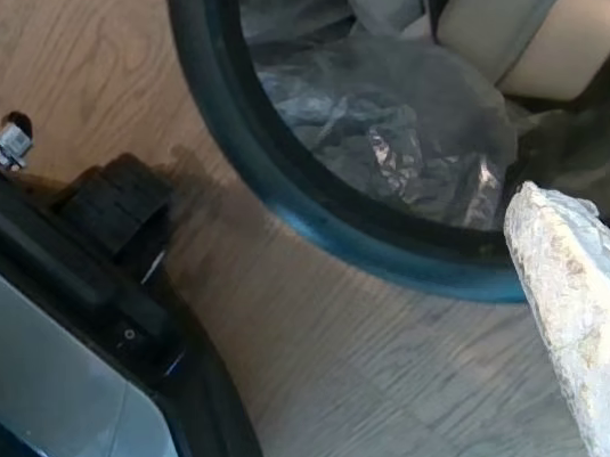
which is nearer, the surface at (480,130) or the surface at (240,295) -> The surface at (480,130).
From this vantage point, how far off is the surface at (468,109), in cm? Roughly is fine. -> 28 cm.
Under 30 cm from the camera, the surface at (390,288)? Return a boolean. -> False
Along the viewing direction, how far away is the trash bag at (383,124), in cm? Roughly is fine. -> 27 cm.
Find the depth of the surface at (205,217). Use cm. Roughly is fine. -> 62 cm.
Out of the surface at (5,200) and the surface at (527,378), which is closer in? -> The surface at (5,200).
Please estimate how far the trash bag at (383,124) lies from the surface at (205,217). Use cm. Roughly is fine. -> 37 cm.
